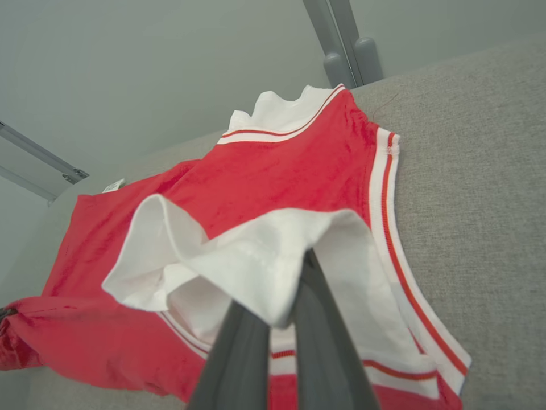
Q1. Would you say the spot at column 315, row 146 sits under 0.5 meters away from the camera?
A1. yes

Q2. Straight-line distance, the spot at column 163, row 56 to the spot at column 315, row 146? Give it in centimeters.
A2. 45.5

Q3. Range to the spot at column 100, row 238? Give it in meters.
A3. 0.325

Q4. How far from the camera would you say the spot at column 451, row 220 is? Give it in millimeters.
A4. 154

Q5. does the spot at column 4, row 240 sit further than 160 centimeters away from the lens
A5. no

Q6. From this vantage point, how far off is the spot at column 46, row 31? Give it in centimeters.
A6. 51.7

